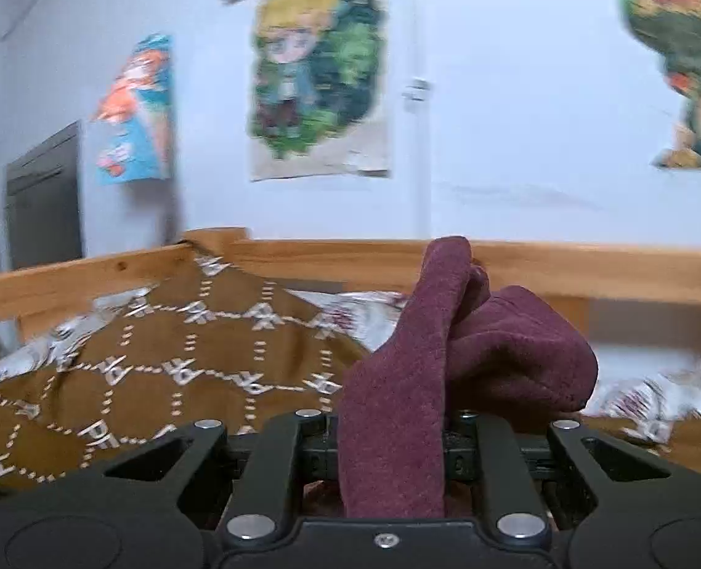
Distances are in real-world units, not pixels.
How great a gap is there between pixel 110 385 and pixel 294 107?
485mm

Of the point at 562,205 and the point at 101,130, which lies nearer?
the point at 562,205

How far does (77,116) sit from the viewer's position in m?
1.09

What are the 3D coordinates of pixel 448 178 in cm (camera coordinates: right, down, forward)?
(12.3, -13.5, 56.2)

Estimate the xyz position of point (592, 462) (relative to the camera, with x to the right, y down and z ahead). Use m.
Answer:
(0.042, 0.032, 0.069)

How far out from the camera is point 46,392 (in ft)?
1.17

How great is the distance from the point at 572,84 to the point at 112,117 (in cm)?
72.9

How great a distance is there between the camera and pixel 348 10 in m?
0.59

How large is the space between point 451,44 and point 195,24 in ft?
1.79

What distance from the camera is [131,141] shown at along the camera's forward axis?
69.5cm

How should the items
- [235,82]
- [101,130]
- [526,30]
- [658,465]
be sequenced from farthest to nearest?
[101,130] > [235,82] > [526,30] > [658,465]

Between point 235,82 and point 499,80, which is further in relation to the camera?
point 235,82

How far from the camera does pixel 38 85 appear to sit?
4.188 feet

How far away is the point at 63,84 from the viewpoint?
1.14 metres

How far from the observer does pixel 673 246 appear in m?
0.39

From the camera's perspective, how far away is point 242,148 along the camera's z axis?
0.74 m

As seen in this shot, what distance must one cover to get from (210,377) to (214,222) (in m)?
0.45

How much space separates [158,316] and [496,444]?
0.43 metres

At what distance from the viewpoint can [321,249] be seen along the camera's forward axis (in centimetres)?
60.8

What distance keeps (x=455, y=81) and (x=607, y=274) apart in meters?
0.30

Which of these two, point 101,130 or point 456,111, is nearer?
point 456,111

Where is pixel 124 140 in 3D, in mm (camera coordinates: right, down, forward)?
(-388, -242, 688)

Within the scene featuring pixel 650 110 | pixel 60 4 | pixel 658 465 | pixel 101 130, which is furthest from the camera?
pixel 60 4
